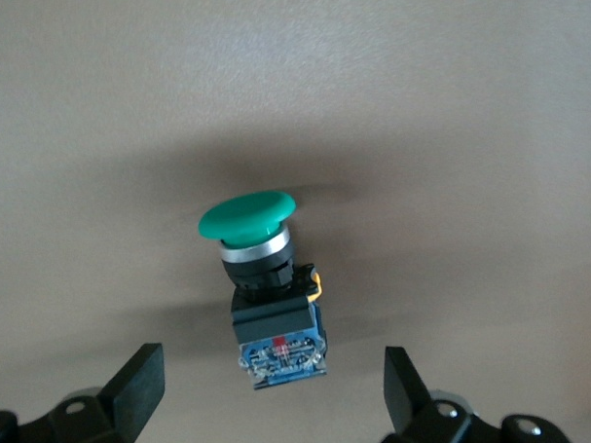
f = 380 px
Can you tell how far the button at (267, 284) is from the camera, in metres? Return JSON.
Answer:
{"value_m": 0.149}
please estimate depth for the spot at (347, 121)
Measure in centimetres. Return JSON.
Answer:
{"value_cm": 15.7}
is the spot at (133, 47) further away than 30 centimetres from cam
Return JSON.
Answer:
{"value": false}
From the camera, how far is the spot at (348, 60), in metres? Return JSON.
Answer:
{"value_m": 0.150}
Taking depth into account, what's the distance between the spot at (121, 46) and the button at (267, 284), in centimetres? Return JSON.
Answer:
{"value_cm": 11.0}
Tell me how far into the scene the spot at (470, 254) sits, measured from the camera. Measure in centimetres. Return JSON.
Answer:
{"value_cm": 17.4}
